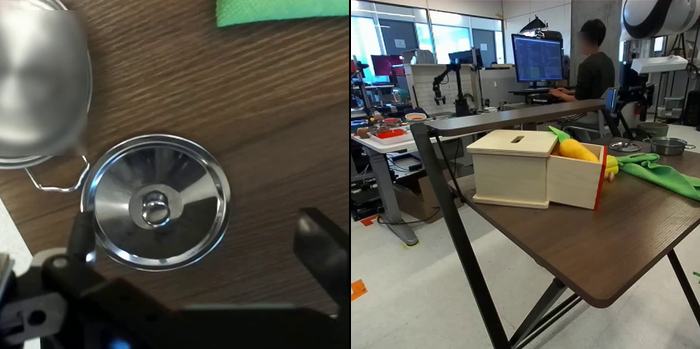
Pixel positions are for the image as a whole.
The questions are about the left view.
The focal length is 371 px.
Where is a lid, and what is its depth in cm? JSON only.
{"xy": [160, 241], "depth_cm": 25.1}
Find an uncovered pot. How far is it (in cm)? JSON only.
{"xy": [13, 91], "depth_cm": 22.1}
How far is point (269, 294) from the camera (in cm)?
27.1
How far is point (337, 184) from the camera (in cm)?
23.5
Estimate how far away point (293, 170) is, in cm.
23.3
